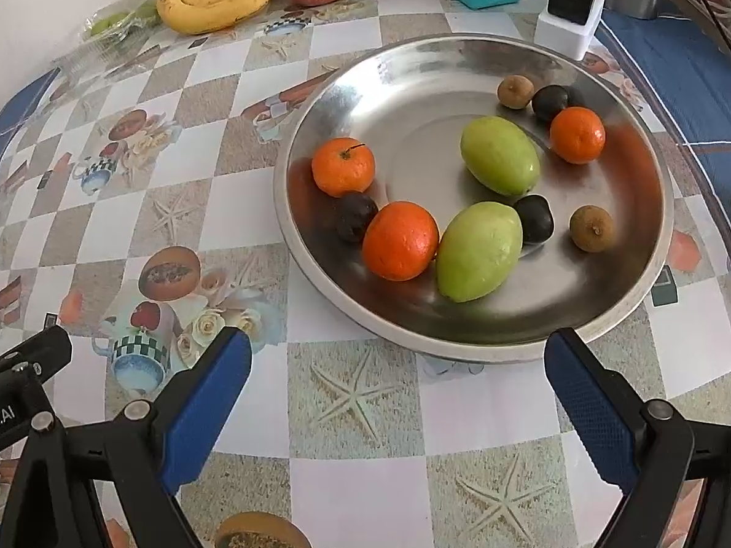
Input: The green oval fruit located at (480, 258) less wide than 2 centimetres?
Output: no
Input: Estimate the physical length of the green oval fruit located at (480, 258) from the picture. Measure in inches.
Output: My estimate is 2.1 inches.
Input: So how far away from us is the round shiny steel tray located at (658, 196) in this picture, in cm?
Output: About 17.6 centimetres.
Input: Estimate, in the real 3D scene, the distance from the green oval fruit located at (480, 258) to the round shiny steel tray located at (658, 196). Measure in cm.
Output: It comes to 11.6 centimetres.
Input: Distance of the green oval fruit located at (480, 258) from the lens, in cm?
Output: The depth is 16.8 centimetres.
